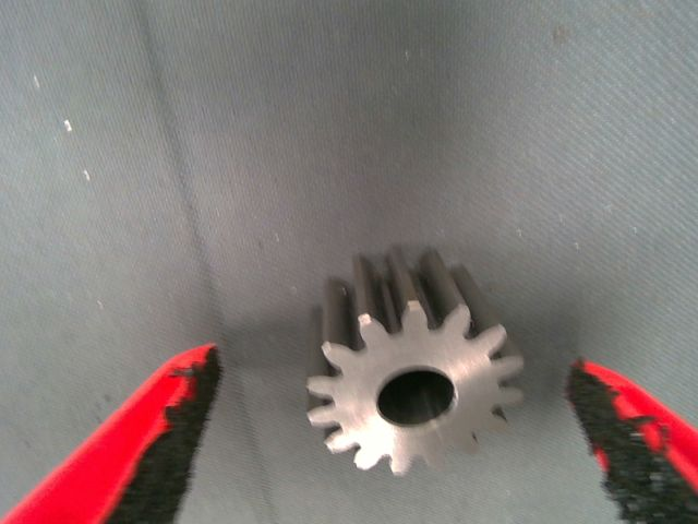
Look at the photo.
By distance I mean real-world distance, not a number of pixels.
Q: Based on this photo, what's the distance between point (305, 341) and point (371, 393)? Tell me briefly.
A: Around 0.030 meters, point to point.
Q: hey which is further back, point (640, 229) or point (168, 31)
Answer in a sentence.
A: It would be point (640, 229).
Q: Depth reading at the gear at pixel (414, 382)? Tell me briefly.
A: Around 0.090 meters.
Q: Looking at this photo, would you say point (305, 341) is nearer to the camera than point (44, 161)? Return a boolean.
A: False
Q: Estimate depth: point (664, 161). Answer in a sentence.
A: Its depth is about 0.091 meters.
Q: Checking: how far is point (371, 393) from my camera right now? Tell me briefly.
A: Depth: 0.080 meters.
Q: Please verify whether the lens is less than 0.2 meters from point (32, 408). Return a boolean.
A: True
